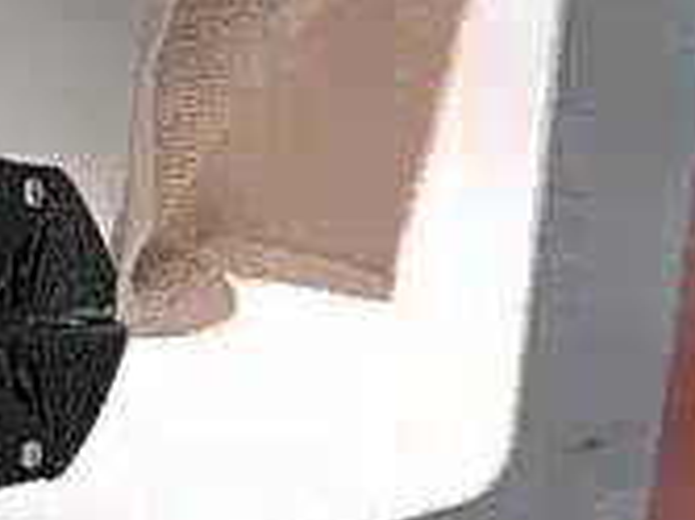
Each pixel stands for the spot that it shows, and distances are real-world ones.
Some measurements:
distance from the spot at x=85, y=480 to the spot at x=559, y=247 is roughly 1530 mm
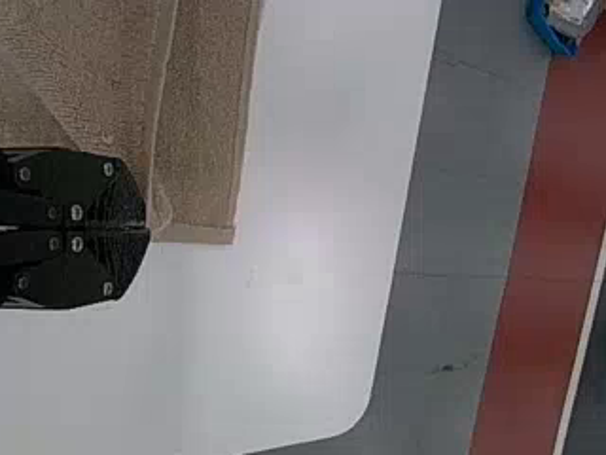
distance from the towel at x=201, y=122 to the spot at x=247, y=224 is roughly 93 mm
